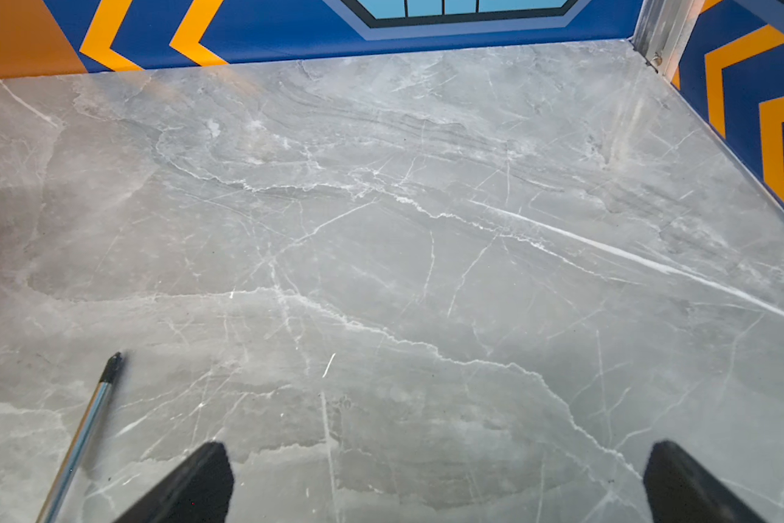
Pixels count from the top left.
- How far do I need to slide sideways to line up with the shaft at [64, 469] in mm?
- 154 mm to the left
- From the fingertips, how far forward (along the gripper axis) is the shaft at [64, 469] in mm?
- about 48 mm
